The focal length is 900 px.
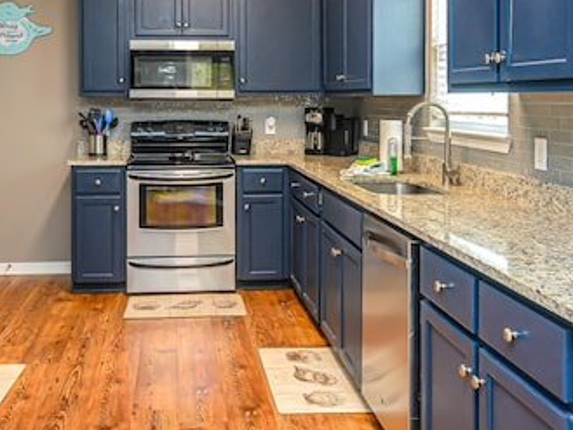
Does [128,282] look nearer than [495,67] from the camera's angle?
No

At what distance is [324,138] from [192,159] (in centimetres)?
100

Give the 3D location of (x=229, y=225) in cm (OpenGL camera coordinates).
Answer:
(-38, -7, -606)

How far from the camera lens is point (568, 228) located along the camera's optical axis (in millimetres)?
2778

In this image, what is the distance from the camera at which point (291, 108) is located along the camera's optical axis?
6819mm

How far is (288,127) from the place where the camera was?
683 centimetres

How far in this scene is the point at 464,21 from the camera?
3.15 meters

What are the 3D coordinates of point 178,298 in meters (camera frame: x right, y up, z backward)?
(-0.70, -0.54, -5.95)

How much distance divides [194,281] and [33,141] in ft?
5.58

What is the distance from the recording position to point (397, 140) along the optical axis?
186 inches

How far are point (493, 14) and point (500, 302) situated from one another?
3.89 ft

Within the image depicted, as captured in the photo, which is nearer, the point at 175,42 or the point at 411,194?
the point at 411,194

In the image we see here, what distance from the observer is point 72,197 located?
19.7 ft

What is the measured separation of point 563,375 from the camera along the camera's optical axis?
172 centimetres

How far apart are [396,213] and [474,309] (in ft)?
2.97

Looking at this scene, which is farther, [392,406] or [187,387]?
[187,387]

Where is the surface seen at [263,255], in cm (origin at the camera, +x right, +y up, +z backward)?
(-15, -27, -613)

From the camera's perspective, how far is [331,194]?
4.42 metres

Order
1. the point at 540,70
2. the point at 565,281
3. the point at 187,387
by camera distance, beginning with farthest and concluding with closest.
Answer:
the point at 187,387, the point at 540,70, the point at 565,281

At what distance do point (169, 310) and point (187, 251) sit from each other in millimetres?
555

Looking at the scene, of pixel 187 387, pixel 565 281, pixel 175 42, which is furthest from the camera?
pixel 175 42

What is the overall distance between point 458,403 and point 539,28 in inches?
42.0

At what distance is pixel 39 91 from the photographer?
666 centimetres
